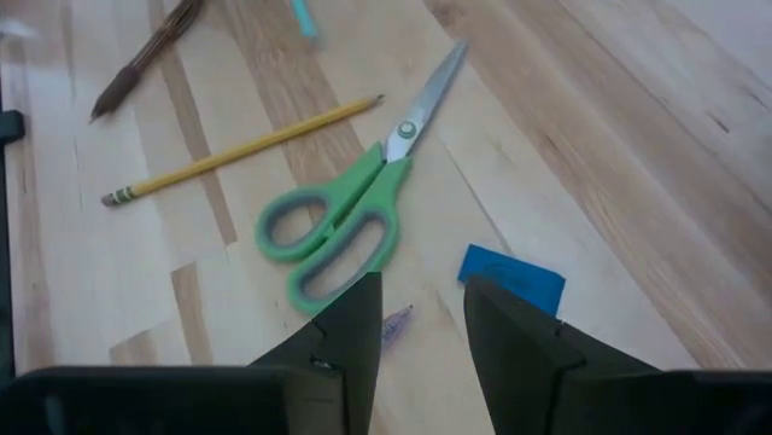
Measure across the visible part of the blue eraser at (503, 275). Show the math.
Physical span ≈ 4.9 cm
Endpoints: (463, 260), (560, 296)
Span in pixels = √((560 − 463)² + (296 − 260)²) = 103 px
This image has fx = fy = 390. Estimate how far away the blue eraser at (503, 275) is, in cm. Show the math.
Distance = focal length × physical span / span in pixels = 390 × 4.9 / 103 = 18.6 cm
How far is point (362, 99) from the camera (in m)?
0.251
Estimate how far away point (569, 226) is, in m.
0.205
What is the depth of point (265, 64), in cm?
27.8
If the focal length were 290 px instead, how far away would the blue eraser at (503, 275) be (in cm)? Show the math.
Distance = focal length × physical span / span in pixels = 290 × 4.9 / 103 = 13.8 cm
